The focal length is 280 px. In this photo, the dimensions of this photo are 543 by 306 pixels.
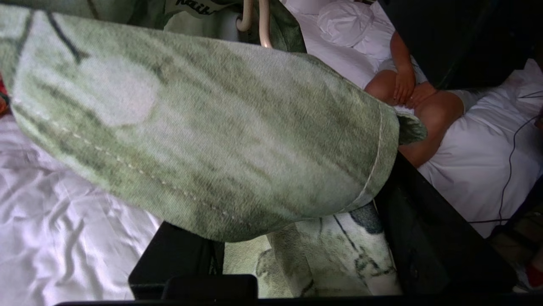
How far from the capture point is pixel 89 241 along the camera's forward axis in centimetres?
44.6

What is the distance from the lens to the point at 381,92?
1168mm

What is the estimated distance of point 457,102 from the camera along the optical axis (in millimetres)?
1077

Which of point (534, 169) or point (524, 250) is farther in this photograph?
point (524, 250)

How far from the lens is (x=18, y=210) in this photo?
1.507ft

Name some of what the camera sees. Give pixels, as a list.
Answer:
- shirt [203,135]

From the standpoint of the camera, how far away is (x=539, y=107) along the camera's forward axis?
1197 millimetres

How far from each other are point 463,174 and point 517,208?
211 mm

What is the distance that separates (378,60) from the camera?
1416mm

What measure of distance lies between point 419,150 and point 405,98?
23.2 cm

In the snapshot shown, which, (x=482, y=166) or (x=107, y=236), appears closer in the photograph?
(x=107, y=236)

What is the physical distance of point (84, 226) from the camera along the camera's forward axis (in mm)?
462

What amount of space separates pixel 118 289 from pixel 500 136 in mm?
1279

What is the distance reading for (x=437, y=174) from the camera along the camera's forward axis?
46.15 inches

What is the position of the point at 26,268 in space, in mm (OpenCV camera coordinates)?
(-360, 164, 399)

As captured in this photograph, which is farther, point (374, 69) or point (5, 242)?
point (374, 69)

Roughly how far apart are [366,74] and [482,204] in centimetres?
75.2

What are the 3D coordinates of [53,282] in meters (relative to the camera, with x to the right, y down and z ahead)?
(-0.316, 0.181, 0.391)
